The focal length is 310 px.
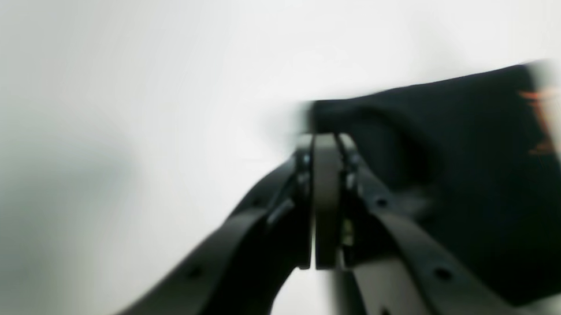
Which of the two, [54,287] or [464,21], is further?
[464,21]

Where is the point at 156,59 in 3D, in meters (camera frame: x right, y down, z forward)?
(-0.079, -0.064, 0.216)

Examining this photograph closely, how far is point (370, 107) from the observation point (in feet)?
0.764

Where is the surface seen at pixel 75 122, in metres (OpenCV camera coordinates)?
(-0.117, -0.020, 0.198)

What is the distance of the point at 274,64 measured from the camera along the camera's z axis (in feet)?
0.755

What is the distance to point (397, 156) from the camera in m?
0.230

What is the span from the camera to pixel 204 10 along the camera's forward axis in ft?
0.758

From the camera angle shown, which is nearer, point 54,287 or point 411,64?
point 54,287

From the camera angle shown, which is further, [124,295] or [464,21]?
[464,21]

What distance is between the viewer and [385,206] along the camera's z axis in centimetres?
8.2

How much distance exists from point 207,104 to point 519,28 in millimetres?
301

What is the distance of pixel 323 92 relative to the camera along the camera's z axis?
0.232 metres

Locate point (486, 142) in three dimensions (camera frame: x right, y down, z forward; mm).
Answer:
(171, -13, 241)

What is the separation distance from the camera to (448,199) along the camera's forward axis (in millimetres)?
231

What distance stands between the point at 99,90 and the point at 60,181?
57 mm

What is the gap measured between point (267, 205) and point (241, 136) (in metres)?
0.134

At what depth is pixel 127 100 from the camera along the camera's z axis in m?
0.206

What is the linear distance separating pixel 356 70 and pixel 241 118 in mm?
98

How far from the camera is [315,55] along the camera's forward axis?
0.238 m

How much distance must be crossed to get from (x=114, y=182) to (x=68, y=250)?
0.136 feet

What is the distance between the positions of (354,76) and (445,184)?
0.364 feet
